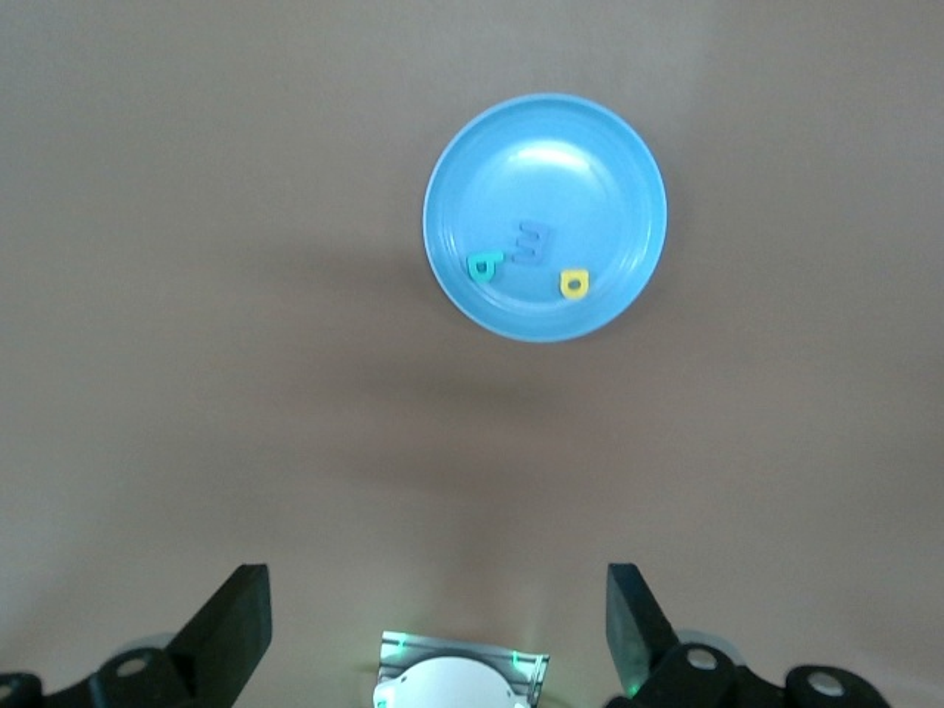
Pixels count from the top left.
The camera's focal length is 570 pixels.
| estimated width of the blue plate | 20 centimetres |
| estimated depth of the blue plate | 46 centimetres |
